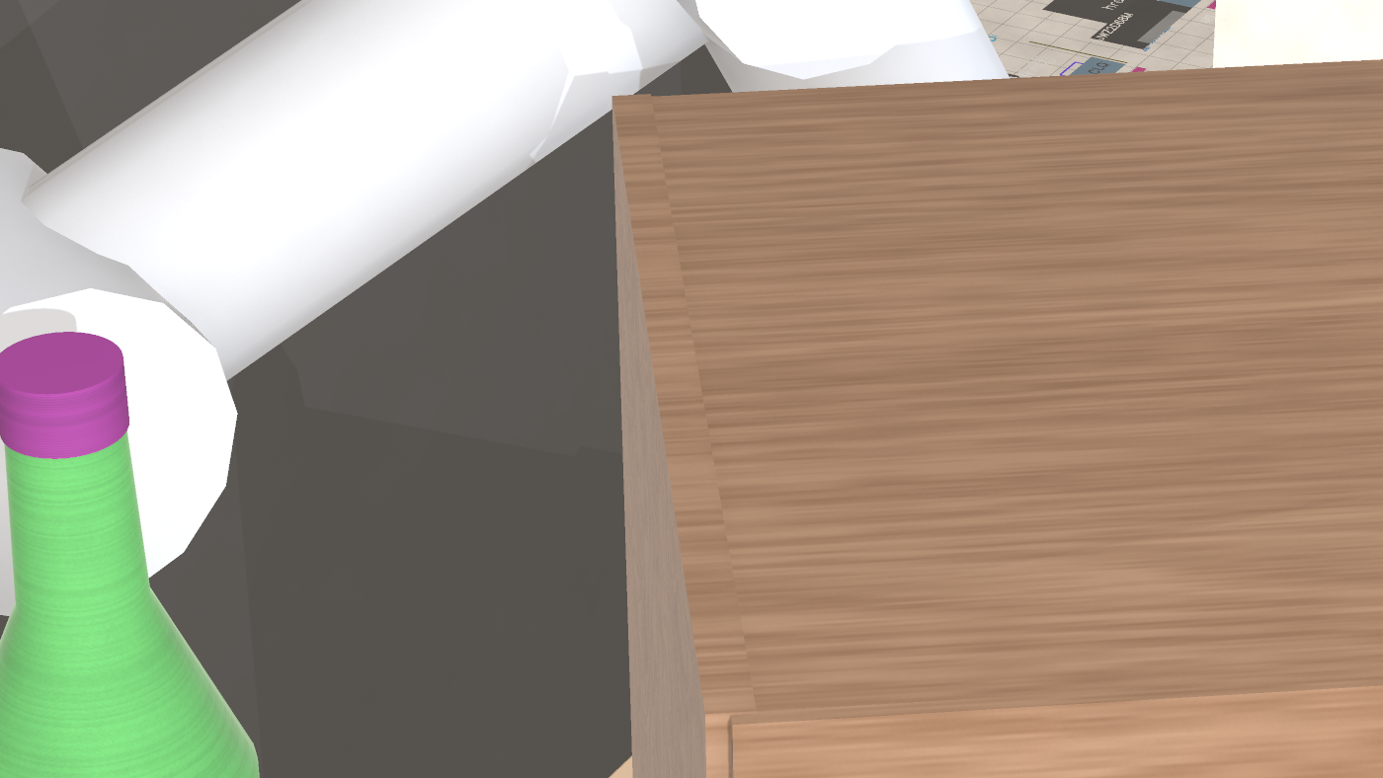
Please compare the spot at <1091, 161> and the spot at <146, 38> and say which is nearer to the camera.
spot at <1091, 161>
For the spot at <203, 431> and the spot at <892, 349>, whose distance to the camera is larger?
spot at <203, 431>
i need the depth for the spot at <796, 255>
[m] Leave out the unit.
0.94
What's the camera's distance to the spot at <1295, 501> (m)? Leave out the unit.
0.84
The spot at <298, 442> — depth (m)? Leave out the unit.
1.51
